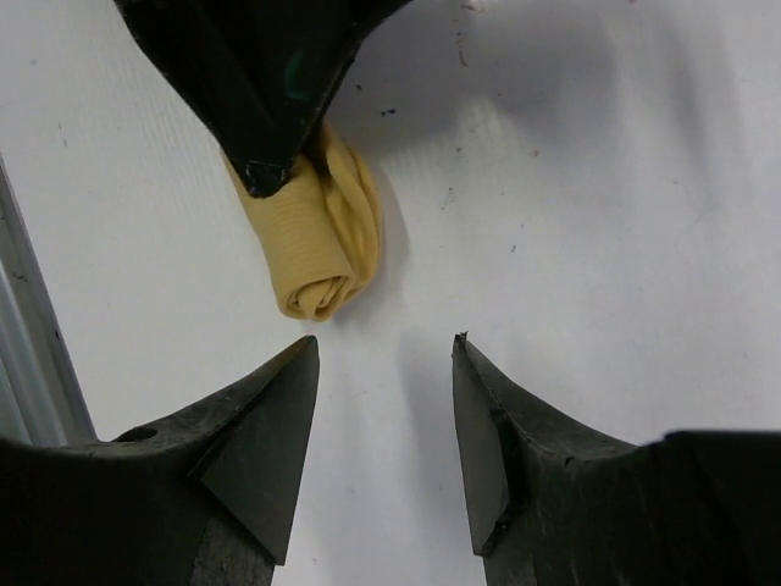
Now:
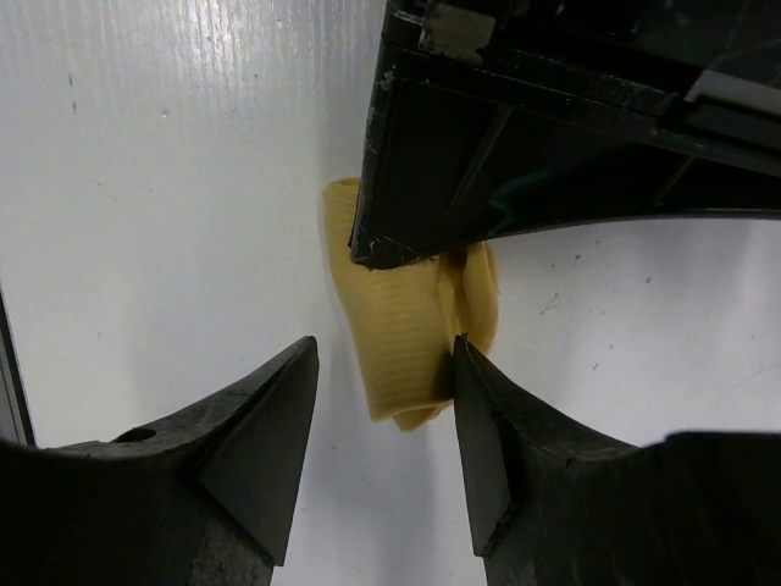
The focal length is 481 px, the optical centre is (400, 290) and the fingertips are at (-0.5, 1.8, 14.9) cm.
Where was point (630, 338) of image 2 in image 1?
[539, 214]
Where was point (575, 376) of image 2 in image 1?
[496, 262]
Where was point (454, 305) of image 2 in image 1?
[346, 216]
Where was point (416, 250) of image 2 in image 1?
[277, 164]
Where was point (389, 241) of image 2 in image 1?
[255, 163]
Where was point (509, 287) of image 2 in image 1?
[403, 191]
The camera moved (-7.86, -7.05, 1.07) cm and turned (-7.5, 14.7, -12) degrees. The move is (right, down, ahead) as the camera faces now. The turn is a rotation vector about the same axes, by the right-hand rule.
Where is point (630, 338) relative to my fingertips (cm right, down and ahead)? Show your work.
Same point in image 1: (539, 214)
Lens distortion: small
With the camera's turn undone = (539, 214) rotated by (7.5, -14.7, 12) degrees = (433, 170)
Shift in x = 433 − 630 = -197 px
Pixels from centre = 433 − 400 = 33 px
Depth = (focal length × move right − pixels from centre × move ahead) ÷ shift = (481 × (-7.86) − 33 × 1.07) ÷ (-197) = (-3780.66 − 35.31) ÷ (-197) = -3815.97 ÷ (-197) = 19.4 cm
Right of the camera = (x − centre x) × depth ÷ focal length = (630 − 400) × 19.4 ÷ 481 = 9.3 cm
Down from the camera = (y − centre y) × depth ÷ focal length = (338 − 290) × 19.4 ÷ 481 = 1.9 cm
Offset = (right, down, depth) − fingertips = (9.3, 1.9, 19.4) − (-0.5, 1.8, 14.9) = (9.8, 0.1, 4.5) cm
Is that point where the fingertips would close? no
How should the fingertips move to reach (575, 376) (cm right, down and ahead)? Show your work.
Same point in image 1: (496, 262)
Lens distortion: small
With the camera's turn undone = (496, 262) rotated by (7.5, -14.7, 12) degrees = (383, 207)
Shift in x = 383 − 575 = -192 px
Pixels from centre = 383 − 400 = -17 px
Depth = (focal length × move right − pixels from centre × move ahead) ÷ shift = (481 × (-7.86) − (-17) × 1.07) ÷ (-192) = (-3780.66 − (-18.19)) ÷ (-192) = -3762.47 ÷ (-192) = 19.6 cm
Right of the camera = (x − centre x) × depth ÷ focal length = (575 − 400) × 19.6 ÷ 481 = 7.1 cm
Down from the camera = (y − centre y) × depth ÷ focal length = (376 − 290) × 19.6 ÷ 481 = 3.5 cm
Offset = (right, down, depth) − fingertips = (7.1, 3.5, 19.6) − (-0.5, 1.8, 14.9) = (7.6, 1.7, 4.7) cm
Is that point where the fingertips would close? no
